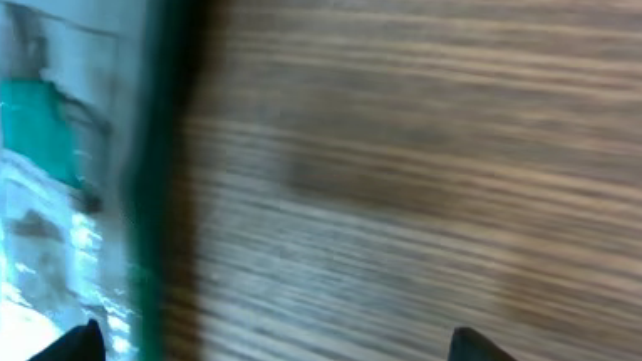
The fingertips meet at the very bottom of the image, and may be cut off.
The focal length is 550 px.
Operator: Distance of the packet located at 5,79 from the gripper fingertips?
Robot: about 4 inches
